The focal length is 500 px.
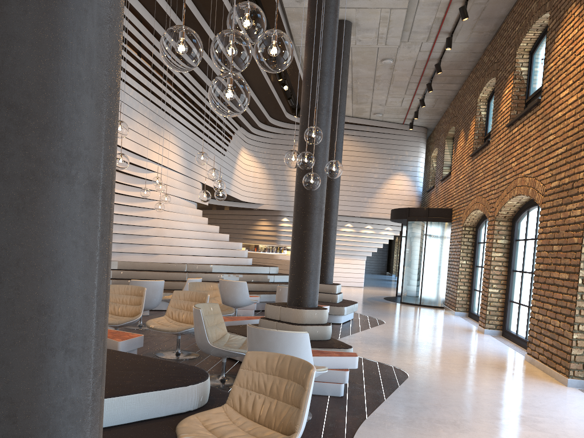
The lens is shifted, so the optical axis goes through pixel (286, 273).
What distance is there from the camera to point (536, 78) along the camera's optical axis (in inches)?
341

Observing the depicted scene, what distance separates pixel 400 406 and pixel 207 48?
920 centimetres

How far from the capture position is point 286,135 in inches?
705

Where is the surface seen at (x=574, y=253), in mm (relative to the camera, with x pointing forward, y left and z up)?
(5983, -3425, 237)

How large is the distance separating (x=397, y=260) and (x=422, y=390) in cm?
2556

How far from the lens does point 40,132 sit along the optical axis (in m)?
0.66

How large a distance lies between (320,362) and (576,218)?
11.9 ft

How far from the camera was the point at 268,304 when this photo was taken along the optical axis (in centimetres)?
601

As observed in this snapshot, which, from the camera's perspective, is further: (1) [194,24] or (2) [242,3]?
(1) [194,24]

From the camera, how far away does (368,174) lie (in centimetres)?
1830

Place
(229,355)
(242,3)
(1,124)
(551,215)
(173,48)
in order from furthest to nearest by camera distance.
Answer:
(551,215) > (229,355) > (242,3) > (173,48) > (1,124)

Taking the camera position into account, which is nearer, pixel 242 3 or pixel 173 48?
pixel 173 48

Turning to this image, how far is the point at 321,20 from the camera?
5769mm

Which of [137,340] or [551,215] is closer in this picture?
[137,340]

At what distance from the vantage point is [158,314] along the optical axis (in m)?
9.32

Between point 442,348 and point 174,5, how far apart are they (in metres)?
7.54

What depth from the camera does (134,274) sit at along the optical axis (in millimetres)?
9954

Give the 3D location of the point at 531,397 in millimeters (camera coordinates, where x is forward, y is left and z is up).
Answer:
(5318, -2598, -1310)

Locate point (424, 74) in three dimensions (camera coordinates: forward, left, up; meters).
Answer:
(13.12, -3.60, 5.19)

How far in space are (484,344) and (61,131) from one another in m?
8.68

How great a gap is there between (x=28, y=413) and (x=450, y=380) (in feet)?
18.7

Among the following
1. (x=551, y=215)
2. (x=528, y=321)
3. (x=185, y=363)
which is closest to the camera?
(x=185, y=363)

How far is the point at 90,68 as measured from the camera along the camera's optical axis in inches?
28.1
